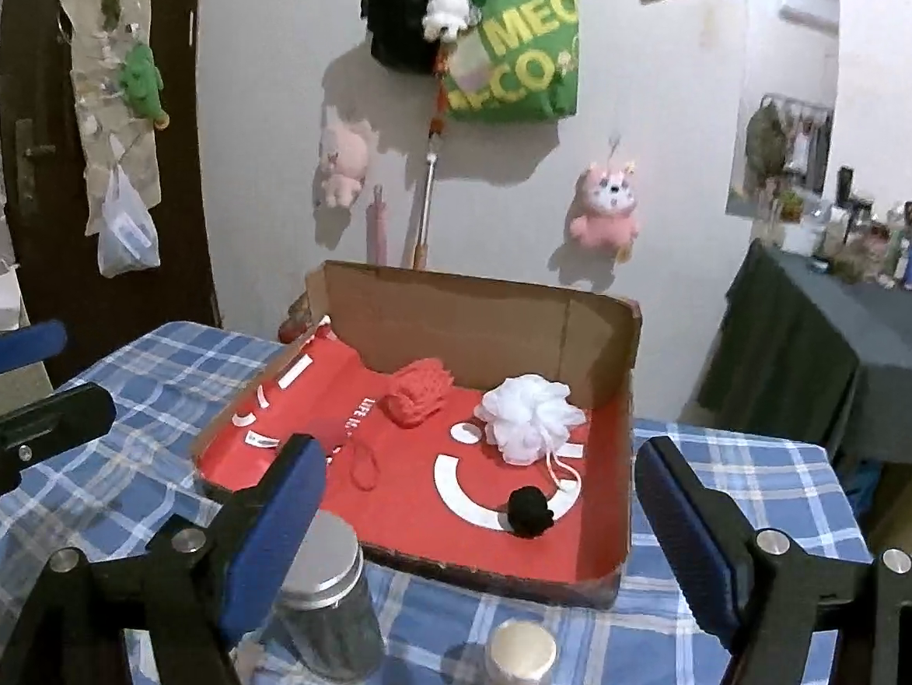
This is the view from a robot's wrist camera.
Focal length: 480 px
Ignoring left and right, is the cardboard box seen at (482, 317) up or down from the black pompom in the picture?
up
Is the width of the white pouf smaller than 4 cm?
no
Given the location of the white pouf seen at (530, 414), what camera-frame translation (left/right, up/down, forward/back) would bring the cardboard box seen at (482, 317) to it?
right: 4.5 cm, then down: 9.1 cm, then back: 7.2 cm
